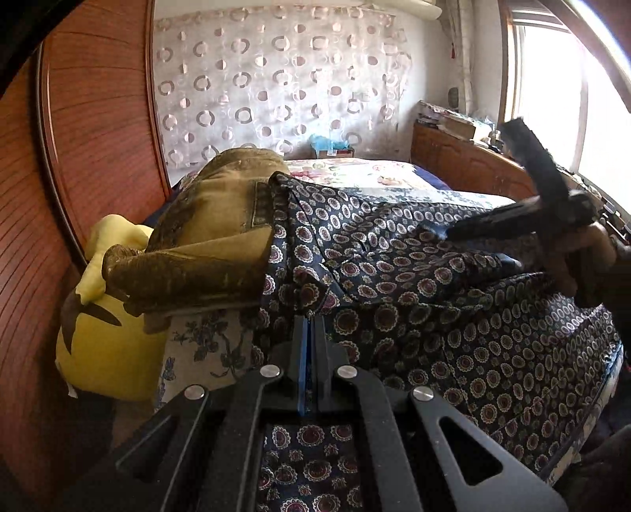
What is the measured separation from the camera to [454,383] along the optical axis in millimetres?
128

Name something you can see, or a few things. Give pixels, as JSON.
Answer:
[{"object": "dark patterned garment", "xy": [414, 284]}]

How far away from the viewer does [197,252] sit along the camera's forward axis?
0.486ft

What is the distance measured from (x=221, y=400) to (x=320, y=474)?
7.8 centimetres

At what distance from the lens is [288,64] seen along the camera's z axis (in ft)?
4.61

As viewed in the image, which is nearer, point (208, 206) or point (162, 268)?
point (162, 268)

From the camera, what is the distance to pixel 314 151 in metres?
1.80

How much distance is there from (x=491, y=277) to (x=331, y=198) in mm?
168

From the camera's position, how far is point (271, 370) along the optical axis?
0.252 feet

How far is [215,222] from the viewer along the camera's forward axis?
0.600ft

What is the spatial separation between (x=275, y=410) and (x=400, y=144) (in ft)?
7.81

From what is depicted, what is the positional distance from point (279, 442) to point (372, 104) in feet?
7.31

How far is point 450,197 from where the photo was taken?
367 mm

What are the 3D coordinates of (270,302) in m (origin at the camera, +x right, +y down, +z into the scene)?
(-0.021, 0.021, 0.136)

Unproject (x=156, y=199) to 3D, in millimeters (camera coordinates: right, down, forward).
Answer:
(-662, -286, 889)

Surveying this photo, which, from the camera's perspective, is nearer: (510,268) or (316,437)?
(316,437)

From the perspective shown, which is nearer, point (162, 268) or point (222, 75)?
point (162, 268)

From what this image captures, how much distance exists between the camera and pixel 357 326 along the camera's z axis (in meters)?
0.14
